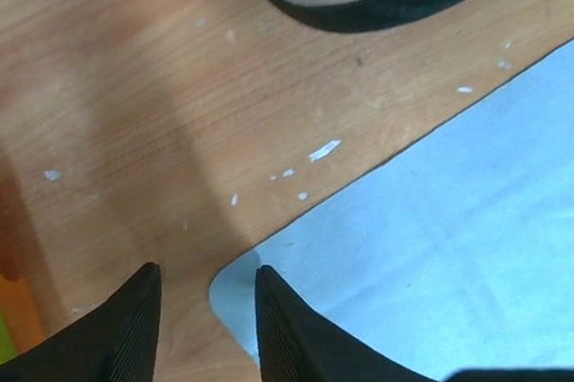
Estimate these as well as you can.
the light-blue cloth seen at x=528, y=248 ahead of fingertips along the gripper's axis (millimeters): 11
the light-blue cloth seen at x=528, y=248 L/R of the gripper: right
